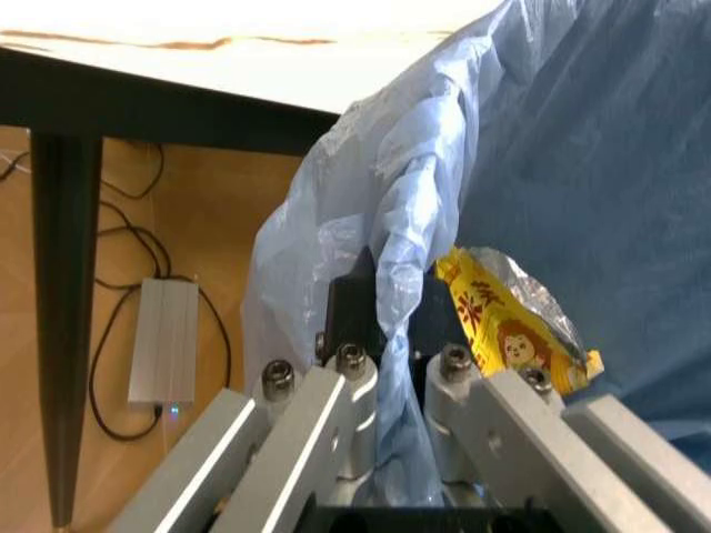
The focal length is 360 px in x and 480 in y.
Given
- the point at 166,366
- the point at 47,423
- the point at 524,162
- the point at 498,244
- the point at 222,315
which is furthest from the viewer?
the point at 222,315

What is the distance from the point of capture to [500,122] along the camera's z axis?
162mm

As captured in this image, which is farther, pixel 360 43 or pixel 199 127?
pixel 360 43

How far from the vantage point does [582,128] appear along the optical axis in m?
0.17

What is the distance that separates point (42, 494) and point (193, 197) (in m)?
0.71

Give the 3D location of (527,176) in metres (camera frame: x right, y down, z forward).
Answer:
(0.090, -0.037, 0.185)

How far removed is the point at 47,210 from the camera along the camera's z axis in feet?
1.02

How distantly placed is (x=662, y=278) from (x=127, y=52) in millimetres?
301

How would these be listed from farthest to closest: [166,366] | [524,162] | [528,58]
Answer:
[166,366] → [524,162] → [528,58]

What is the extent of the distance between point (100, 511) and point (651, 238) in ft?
3.03

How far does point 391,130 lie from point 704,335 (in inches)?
7.15

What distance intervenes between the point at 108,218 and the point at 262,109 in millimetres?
995

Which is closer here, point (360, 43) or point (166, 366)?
point (360, 43)

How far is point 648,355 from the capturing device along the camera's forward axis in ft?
0.63

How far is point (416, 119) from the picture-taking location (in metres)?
0.10

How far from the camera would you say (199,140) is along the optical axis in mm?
248

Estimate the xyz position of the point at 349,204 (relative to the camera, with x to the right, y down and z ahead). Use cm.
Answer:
(-0.1, -1.7, 12.4)

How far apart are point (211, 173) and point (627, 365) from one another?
1.28 m

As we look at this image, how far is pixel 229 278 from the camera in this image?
1085 mm

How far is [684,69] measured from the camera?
0.14 m

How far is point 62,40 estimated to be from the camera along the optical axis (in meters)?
0.18

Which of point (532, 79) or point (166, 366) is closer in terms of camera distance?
point (532, 79)

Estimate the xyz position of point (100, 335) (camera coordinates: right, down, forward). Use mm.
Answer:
(-612, 118, 860)
